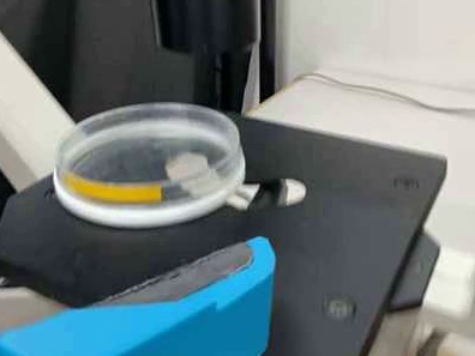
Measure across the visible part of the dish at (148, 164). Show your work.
Physical span ≈ 9.1 cm
Edges: (53, 177), (243, 154)
Apparent span = √((243 − 53)² + (177 − 154)²) = 191 px
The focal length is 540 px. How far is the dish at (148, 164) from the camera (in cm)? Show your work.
Depth = focal length × physical span / apparent span = 540 × 9.1 / 191 = 25.7 cm
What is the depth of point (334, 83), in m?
0.910
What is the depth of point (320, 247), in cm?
23.4
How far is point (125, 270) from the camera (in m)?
0.223
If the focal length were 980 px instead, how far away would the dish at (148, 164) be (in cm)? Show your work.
Depth = focal length × physical span / apparent span = 980 × 9.1 / 191 = 46.7 cm
